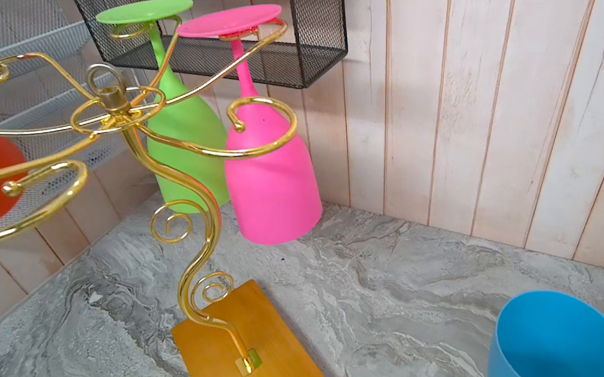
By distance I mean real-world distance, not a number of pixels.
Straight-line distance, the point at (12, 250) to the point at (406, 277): 63.0 centimetres.
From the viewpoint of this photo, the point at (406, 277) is 51.0 centimetres away.
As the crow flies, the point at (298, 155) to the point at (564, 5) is 32.4 centimetres.
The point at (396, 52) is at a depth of 50.2 centimetres.
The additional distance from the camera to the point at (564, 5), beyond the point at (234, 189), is 5.1 centimetres.
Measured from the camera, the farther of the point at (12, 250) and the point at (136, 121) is the point at (12, 250).
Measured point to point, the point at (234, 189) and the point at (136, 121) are 10.4 centimetres apart.
